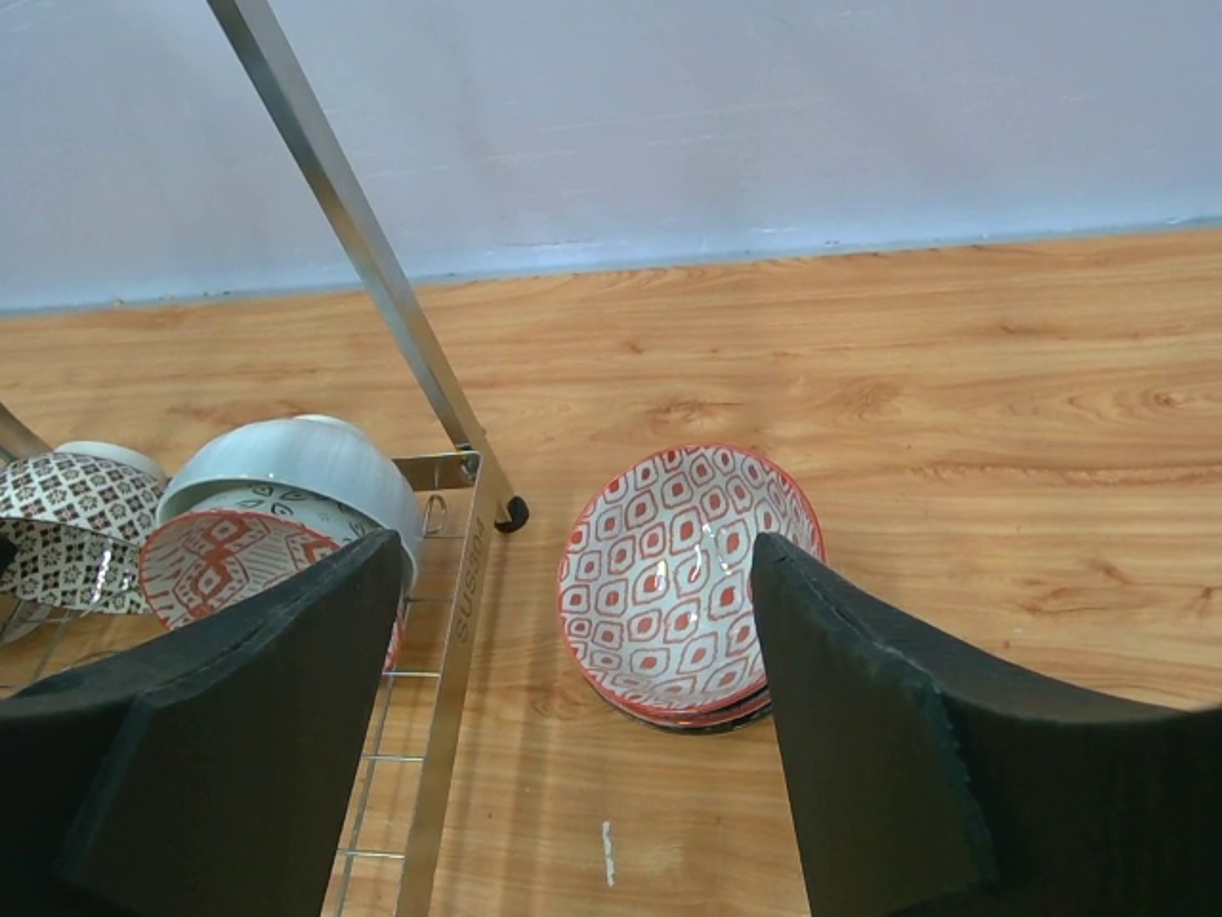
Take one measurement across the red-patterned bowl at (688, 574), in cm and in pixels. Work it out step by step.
Real size ~ 11.9 cm
Opposite edges: (633, 715), (735, 450)
Size in the image = sqrt((735 - 633)**2 + (715 - 450)**2) = 284 px
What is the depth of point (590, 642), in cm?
32.3
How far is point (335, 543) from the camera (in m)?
0.31
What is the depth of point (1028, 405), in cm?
43.4
